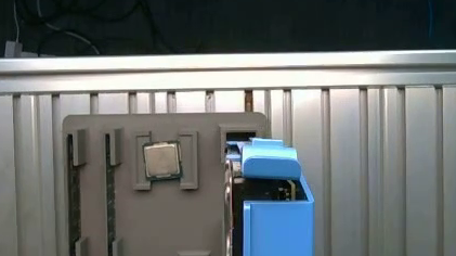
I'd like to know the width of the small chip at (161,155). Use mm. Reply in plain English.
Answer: The small chip at (161,155) is approximately 34 millimetres in width.
